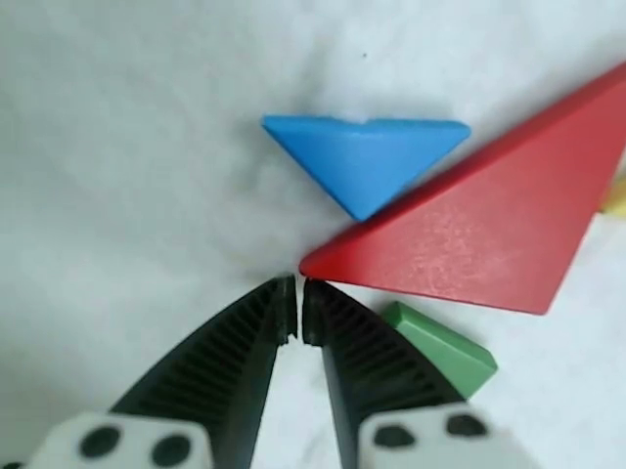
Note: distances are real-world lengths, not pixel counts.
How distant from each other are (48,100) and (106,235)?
0.04 meters

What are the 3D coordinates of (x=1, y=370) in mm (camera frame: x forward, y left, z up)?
(134, 98, -42)

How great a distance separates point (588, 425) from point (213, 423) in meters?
0.13

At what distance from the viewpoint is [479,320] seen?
13.2cm

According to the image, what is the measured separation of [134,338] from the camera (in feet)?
0.43

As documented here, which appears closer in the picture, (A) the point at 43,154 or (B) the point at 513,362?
(A) the point at 43,154

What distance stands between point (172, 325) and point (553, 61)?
0.12 meters

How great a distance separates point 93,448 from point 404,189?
0.09m

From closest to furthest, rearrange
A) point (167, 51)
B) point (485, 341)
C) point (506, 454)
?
point (506, 454) < point (167, 51) < point (485, 341)

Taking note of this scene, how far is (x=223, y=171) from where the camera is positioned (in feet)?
0.37

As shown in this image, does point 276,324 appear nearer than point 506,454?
No

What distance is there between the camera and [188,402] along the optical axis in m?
0.09

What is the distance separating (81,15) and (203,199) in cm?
4.9

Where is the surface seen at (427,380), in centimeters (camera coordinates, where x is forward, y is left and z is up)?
(8.9, -2.1, -3.0)

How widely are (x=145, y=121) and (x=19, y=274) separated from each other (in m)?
0.06

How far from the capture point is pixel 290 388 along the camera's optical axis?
140 mm

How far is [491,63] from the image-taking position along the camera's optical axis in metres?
0.10

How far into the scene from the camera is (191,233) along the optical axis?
118 mm

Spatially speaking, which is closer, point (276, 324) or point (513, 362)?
point (276, 324)

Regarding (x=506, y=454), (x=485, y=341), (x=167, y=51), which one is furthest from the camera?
(x=485, y=341)

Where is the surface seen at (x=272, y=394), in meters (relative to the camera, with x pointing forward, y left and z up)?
(0.141, 0.016, -0.051)

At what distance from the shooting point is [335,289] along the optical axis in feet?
0.39

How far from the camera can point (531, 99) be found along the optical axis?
107 mm
